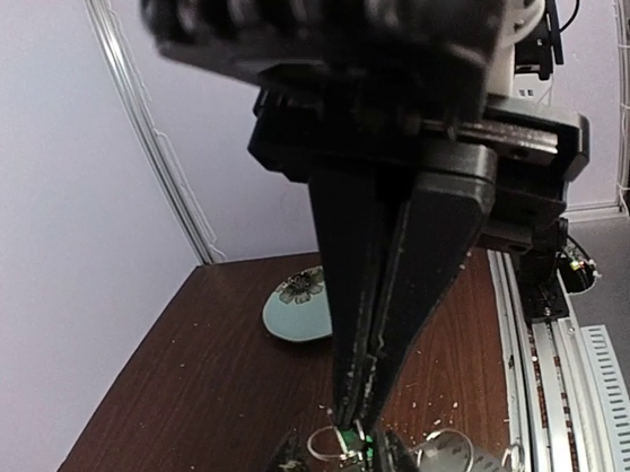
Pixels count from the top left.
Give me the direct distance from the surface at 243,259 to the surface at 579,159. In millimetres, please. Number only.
953
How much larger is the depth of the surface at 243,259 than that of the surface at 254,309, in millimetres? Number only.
270
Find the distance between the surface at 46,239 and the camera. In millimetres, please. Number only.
585
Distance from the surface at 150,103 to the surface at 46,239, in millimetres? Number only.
403
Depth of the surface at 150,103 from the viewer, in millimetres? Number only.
810
